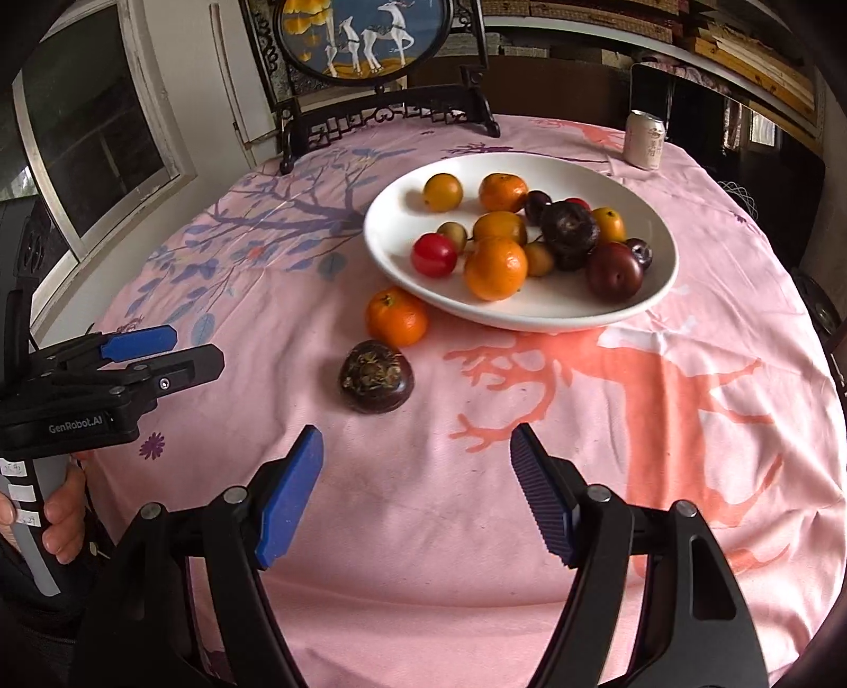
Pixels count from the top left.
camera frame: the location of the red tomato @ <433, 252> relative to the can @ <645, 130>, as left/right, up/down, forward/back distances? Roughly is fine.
32 cm to the left; 25 cm down; 10 cm back

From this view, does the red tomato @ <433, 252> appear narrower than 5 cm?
Yes

